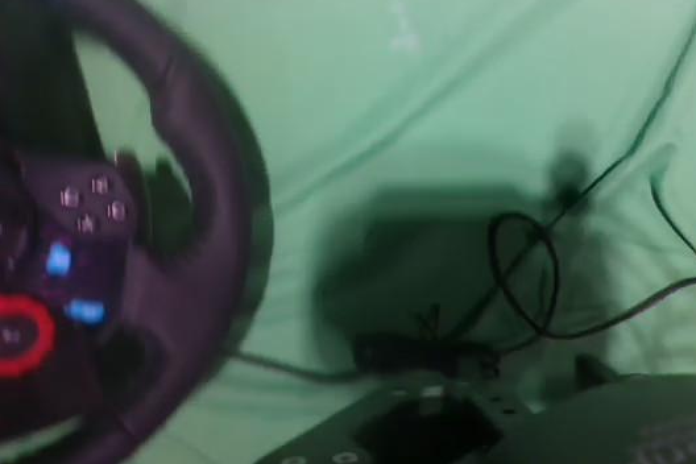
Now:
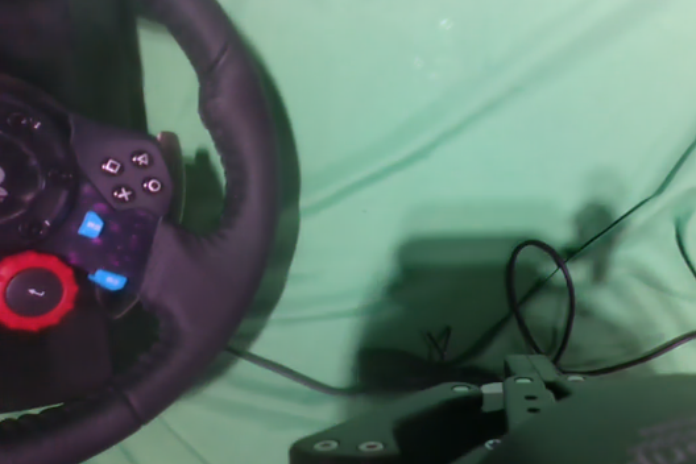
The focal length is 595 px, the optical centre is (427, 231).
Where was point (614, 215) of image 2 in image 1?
[592, 174]
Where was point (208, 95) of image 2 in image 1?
[161, 110]
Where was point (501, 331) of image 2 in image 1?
[490, 303]
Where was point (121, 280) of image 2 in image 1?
[99, 310]
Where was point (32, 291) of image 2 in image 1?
[7, 336]
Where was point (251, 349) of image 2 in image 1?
[242, 351]
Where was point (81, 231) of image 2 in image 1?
[48, 267]
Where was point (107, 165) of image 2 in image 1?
[65, 197]
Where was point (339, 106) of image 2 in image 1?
[299, 97]
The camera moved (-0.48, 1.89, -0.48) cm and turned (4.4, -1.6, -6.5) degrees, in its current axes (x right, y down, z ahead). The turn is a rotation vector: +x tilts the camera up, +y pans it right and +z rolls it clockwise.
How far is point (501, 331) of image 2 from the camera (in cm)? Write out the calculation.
Match in image 1: (490, 303)
Lens distortion: small
Corrected for the turn = (490, 303) rotated by (-4.4, 1.6, 6.5) degrees = (496, 358)
Shift in y = 358 - 331 = 27 px
Pixels from centre = 358 - 231 = 127 px
Depth = (focal length · move down - pixels from centre · move ahead) / shift = (595 · 1.89 - 127 · (-0.48)) / 27 = (1124.55 - (-60.96)) / 27 = 1185.51 / 27 = 43.9 cm
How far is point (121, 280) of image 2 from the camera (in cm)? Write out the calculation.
Match in image 1: (99, 310)
Lens distortion: small
Corrected for the turn = (99, 310) rotated by (-4.4, 1.6, 6.5) degrees = (108, 319)
Shift in y = 319 - 280 = 39 px
Pixels from centre = 319 - 231 = 88 px
Depth = (focal length · move down - pixels from centre · move ahead) / shift = (595 · 1.89 - 88 · (-0.48)) / 39 = (1124.55 - (-42.24)) / 39 = 1166.79 / 39 = 29.9 cm
